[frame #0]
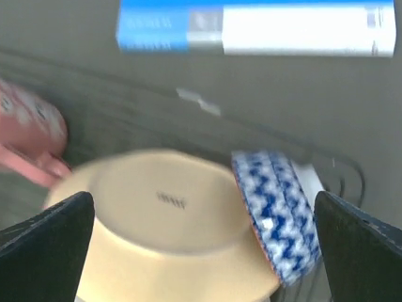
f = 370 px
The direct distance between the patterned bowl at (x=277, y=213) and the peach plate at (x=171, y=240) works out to 7.6 centimeters.
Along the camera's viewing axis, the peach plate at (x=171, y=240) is 25.4 centimeters out.
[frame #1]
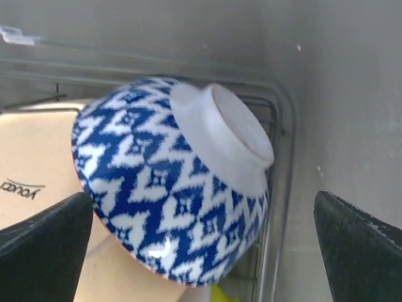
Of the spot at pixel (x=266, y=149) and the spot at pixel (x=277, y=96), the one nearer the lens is the spot at pixel (x=266, y=149).
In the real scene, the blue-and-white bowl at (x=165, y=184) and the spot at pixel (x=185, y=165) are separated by 1.1 centimeters, point to point.
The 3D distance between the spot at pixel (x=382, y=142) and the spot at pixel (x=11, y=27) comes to 31.3 centimeters.
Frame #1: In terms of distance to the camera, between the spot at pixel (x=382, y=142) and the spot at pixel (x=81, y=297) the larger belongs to the spot at pixel (x=382, y=142).
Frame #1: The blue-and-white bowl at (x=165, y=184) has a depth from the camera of 15.1 centimeters.
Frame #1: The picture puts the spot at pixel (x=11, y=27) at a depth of 32.1 centimeters.
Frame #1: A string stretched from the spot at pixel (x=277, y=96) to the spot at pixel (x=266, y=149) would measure 8.6 centimeters.
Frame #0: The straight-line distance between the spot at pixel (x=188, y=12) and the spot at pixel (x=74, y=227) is 36.0 centimeters.
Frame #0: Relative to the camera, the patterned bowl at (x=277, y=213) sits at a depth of 25.7 centimeters.
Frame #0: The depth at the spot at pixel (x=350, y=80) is 40.4 centimeters.
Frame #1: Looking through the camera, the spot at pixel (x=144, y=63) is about 28.6 centimeters away.
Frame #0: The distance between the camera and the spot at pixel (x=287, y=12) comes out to 41.4 centimeters.
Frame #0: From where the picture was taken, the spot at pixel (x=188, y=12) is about 43.2 centimeters away.
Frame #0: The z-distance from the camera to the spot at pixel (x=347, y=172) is 38.7 centimeters.
